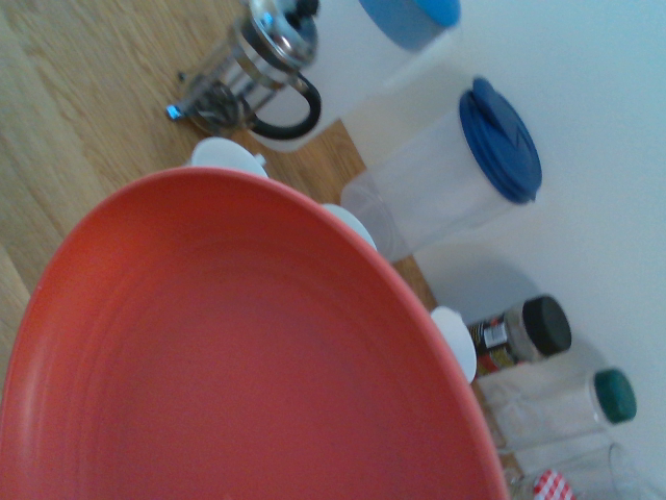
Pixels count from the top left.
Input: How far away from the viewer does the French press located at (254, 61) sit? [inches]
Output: ~22.1 in
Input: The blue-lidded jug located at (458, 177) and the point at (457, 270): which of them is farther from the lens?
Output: the point at (457, 270)
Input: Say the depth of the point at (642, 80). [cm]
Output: ~63.1 cm
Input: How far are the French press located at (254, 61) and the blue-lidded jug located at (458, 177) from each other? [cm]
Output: ~23.3 cm
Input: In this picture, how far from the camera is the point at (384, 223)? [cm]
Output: ~71.2 cm
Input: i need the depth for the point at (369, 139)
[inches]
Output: ~32.7 in
